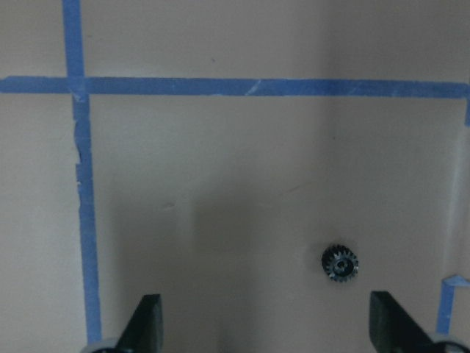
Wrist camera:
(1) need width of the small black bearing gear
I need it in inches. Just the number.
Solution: 0.8
